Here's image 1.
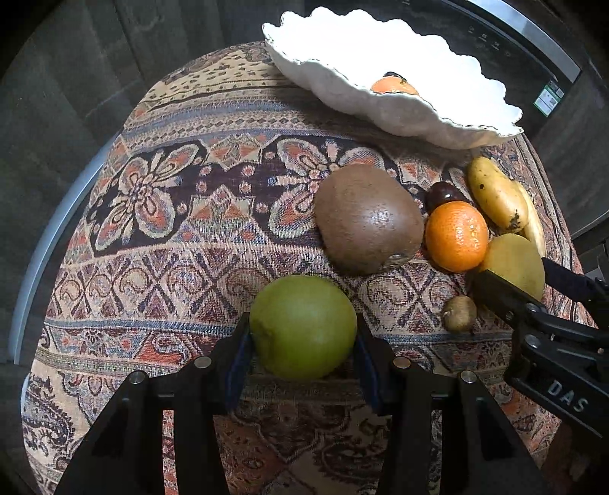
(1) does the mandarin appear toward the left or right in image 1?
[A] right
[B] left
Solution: [A]
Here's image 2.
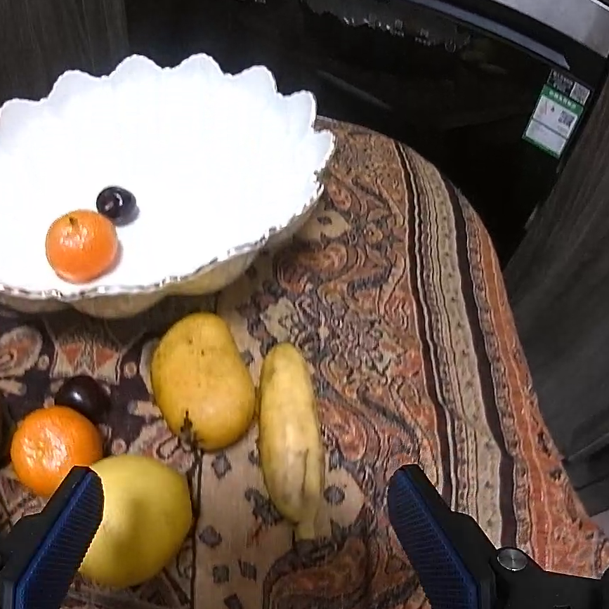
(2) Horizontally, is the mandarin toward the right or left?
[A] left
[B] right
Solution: [A]
